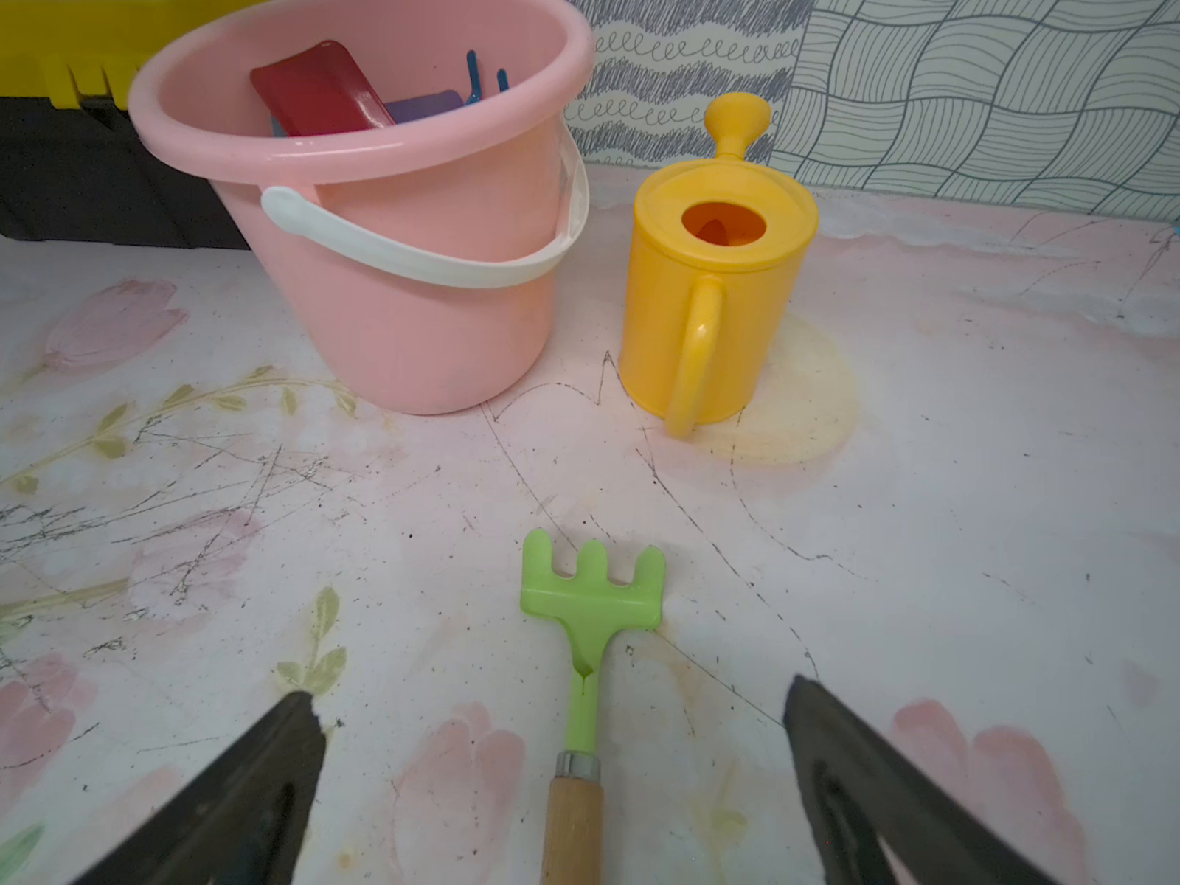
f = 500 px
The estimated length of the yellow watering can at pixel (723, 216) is 20.2 centimetres.
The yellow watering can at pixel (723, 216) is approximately 8.8 centimetres in width.
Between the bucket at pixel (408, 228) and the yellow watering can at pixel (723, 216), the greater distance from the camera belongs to the yellow watering can.
